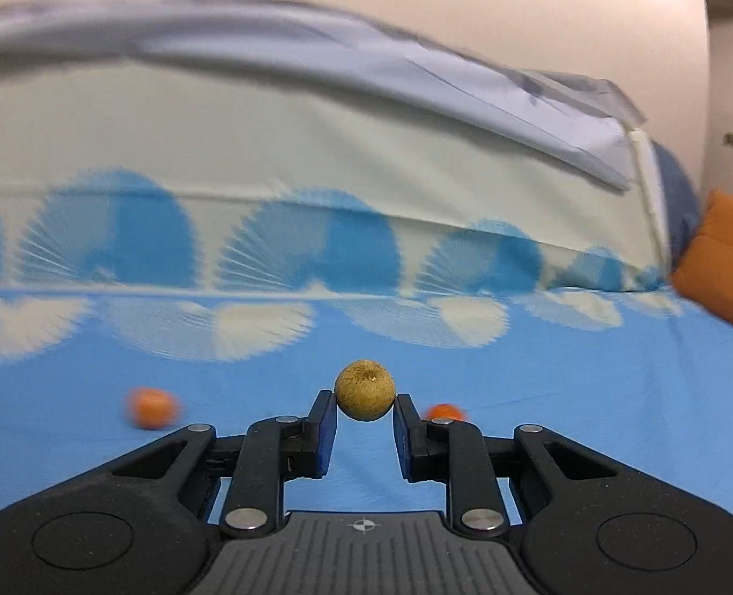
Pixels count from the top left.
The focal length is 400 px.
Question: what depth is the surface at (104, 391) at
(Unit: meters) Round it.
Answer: 0.31m.

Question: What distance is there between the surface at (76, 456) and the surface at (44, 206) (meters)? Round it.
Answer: 0.37m.

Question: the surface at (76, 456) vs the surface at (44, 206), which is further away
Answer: The surface at (44, 206).

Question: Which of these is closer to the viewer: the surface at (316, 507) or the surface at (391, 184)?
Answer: The surface at (316, 507).

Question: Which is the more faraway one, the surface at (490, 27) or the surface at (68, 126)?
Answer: The surface at (490, 27).

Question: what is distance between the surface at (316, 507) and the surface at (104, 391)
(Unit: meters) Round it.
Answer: 0.23m.

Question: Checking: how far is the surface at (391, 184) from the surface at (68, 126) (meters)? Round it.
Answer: 0.49m.

